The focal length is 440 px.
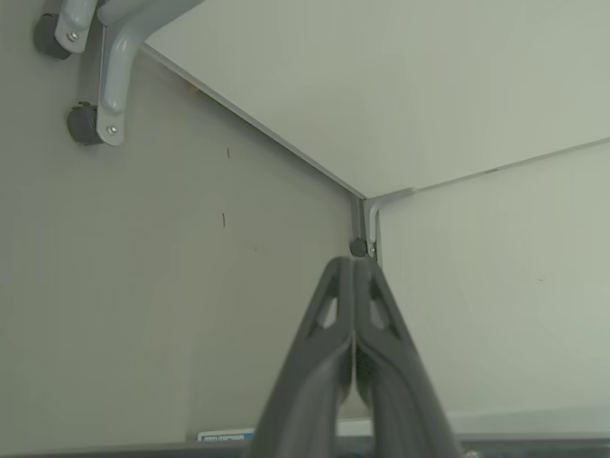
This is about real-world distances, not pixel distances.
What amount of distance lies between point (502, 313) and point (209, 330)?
0.642m

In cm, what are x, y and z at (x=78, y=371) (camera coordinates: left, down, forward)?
(26.6, 16.9, 55.4)

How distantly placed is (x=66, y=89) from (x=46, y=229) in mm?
211

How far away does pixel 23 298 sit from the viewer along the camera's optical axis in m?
0.528

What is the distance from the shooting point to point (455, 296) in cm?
103.9

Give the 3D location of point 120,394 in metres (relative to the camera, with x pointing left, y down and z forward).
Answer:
(0.232, 0.210, 0.590)

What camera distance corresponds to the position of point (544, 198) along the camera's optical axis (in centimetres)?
98.7

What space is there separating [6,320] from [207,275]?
323 millimetres

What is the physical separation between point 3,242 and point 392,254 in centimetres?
85.4

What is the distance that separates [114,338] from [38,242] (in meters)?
0.150

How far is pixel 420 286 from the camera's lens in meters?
1.095

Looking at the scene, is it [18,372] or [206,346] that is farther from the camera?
[206,346]

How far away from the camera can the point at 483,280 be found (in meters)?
1.012

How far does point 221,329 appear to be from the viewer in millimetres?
778

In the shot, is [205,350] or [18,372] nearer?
[18,372]

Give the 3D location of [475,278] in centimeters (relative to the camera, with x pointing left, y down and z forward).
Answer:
(-41.0, 12.0, 102.6)

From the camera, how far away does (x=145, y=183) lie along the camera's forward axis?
0.732 metres

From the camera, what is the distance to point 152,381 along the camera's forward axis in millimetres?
635

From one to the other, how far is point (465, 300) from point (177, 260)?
26.06 inches

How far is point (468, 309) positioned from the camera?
1.012 m

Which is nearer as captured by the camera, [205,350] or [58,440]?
[58,440]
